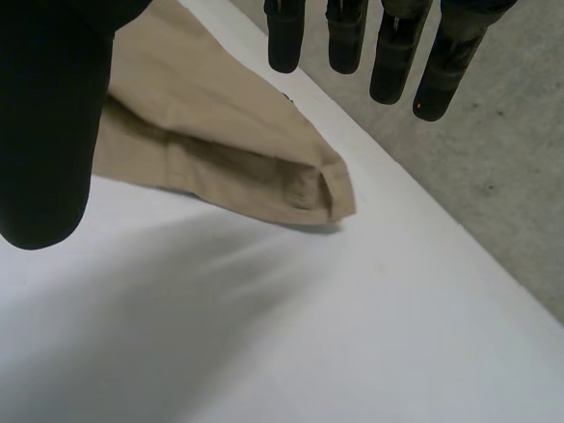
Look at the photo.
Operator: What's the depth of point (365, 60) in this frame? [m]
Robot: Approx. 0.699 meters.
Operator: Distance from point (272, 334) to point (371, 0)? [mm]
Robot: Approx. 645 millimeters.
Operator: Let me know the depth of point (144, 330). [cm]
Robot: Approx. 21.5 centimeters.
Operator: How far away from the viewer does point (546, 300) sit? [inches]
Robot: Approx. 24.1 inches.
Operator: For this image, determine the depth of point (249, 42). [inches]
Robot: Approx. 28.1 inches.
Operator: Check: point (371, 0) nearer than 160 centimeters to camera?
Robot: Yes.
